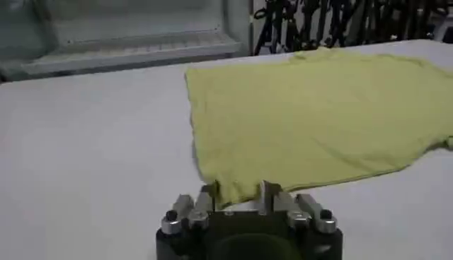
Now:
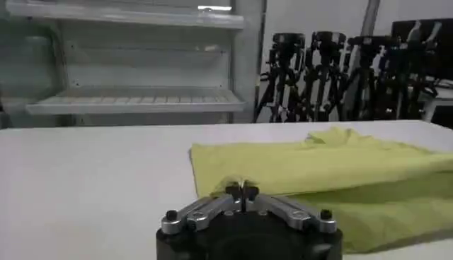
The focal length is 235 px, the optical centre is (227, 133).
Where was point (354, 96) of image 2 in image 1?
[358, 27]
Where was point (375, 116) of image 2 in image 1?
hidden
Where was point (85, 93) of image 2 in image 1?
[79, 49]
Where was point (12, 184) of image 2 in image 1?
[24, 123]
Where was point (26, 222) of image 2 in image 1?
[43, 147]
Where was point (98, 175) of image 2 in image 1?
[99, 110]
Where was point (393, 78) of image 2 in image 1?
[402, 1]
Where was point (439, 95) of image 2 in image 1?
[450, 14]
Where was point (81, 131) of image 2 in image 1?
[78, 78]
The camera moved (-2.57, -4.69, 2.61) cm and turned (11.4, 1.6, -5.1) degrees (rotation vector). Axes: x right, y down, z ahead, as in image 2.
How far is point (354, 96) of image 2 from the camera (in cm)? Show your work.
Same point in image 1: (358, 27)
Lens distortion: small
Without the rotation = (358, 27) rotated by (-11.4, -1.6, 5.1) degrees = (348, 91)
Parallax in x = 348 − 354 = -6 px, too small to triangulate
Estimated depth ≈ 147.6 cm
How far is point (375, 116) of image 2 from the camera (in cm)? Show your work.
Same point in image 1: hidden, so can't triangulate
Estimated depth ≈ 134.2 cm
